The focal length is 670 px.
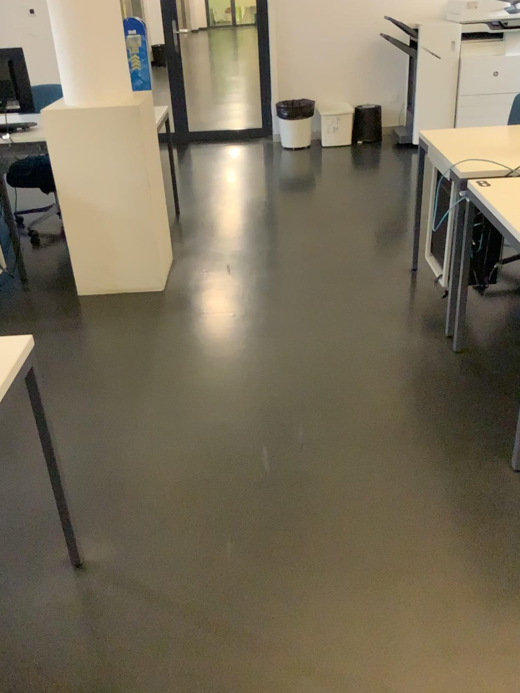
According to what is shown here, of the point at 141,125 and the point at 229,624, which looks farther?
the point at 141,125

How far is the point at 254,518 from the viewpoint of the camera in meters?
2.05

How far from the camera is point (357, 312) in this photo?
3.21 m

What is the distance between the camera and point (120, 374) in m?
2.81

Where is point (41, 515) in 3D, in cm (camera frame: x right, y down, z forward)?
(-67, 52, 208)

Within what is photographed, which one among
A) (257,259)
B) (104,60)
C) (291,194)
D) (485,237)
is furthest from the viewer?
(291,194)

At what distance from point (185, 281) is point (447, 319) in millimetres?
1462

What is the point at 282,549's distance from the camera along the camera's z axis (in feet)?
6.32

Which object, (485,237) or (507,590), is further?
(485,237)

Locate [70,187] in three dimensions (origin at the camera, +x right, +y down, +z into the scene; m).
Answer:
(-0.95, -0.79, 3.30)

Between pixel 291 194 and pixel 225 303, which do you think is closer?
pixel 225 303

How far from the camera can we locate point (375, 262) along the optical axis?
375cm

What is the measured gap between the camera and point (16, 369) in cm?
154

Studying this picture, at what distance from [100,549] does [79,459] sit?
44cm

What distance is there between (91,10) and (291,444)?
2.18 metres

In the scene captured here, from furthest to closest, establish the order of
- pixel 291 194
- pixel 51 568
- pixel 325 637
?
1. pixel 291 194
2. pixel 51 568
3. pixel 325 637

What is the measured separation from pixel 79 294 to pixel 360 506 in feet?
6.90

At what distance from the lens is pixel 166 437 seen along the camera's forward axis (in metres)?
2.42

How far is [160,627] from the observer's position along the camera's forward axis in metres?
1.72

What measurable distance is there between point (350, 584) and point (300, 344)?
1.34 meters

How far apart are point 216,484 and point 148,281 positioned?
165cm

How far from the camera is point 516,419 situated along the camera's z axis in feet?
7.22

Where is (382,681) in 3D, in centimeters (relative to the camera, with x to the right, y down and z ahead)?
(28, 77, 156)
